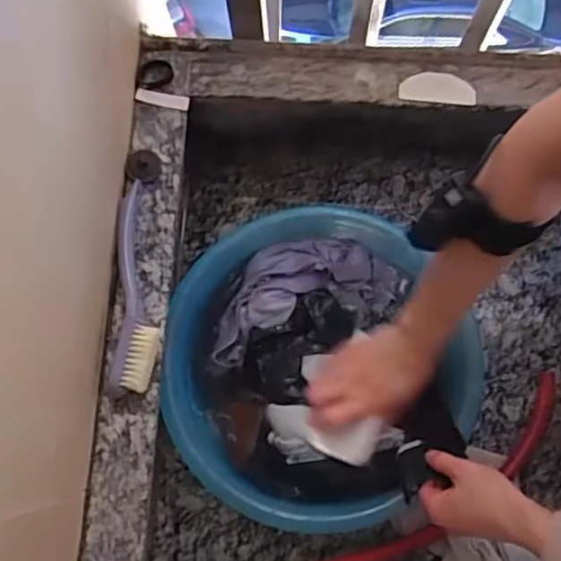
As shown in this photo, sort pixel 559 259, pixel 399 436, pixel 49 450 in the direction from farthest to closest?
pixel 559 259 > pixel 399 436 > pixel 49 450

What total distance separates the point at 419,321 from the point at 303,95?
0.287 metres

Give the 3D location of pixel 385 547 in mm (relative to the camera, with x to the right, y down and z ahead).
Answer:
(124, 314, 724)

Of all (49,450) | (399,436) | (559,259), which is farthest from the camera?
(559,259)

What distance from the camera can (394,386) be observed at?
25.34 inches

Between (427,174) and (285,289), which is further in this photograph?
(427,174)

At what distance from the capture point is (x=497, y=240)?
513 mm

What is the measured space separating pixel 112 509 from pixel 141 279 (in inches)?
9.06

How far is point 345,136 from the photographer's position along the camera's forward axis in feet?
2.912

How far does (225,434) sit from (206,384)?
64 mm

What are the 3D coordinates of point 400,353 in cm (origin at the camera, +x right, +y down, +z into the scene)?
(12.4, 7.5, 64.0)

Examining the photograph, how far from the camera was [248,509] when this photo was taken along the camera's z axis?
2.114 feet

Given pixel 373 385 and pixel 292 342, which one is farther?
pixel 292 342

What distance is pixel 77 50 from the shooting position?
0.626 metres

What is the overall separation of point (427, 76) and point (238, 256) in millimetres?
298

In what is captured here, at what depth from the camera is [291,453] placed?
26.63 inches

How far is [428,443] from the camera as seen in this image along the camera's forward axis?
637 mm

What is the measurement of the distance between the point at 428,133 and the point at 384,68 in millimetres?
187

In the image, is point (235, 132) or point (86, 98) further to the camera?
point (235, 132)

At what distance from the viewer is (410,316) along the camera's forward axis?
25.01 inches

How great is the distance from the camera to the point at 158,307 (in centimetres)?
65.7

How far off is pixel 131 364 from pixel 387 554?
0.374m

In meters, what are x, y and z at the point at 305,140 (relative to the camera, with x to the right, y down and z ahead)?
(0.036, -0.201, 0.897)
